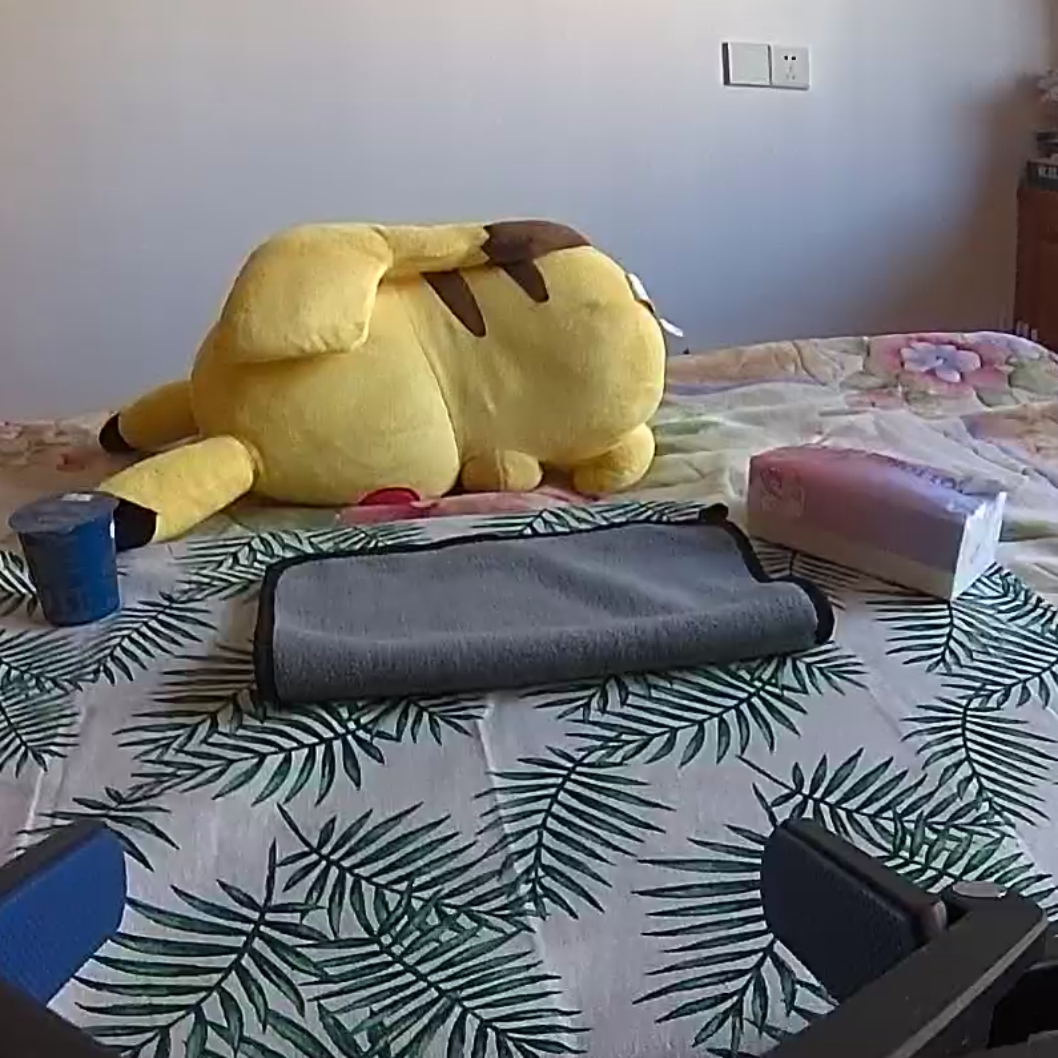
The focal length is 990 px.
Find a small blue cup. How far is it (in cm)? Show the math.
Position in the image: (65, 556)
Endpoints: (63, 495), (67, 626)
Size in pixels = sqrt((67 - 63)^2 + (626 - 495)^2) = 131 px
Real size ≈ 7.9 cm
Depth = focal length * real size / size in pixels = 990 * 7.9 / 131 = 59.7 cm
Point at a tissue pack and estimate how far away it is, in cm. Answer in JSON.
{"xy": [881, 517], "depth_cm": 55.8}
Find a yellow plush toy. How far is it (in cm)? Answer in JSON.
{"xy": [429, 357], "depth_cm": 75.6}
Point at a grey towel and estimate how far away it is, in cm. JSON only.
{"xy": [538, 610], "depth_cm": 53.4}
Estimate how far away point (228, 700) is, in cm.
48.1
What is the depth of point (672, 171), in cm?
166.6
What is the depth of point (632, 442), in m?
0.802
